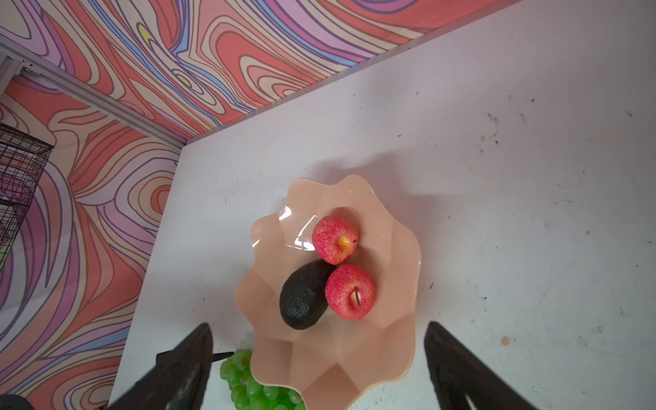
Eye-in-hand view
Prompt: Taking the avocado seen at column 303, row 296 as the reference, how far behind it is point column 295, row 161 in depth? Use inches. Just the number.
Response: 6.6

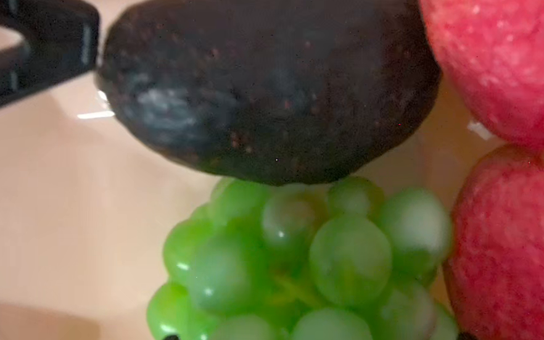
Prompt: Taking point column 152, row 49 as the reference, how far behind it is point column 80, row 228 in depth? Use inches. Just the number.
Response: 2.3

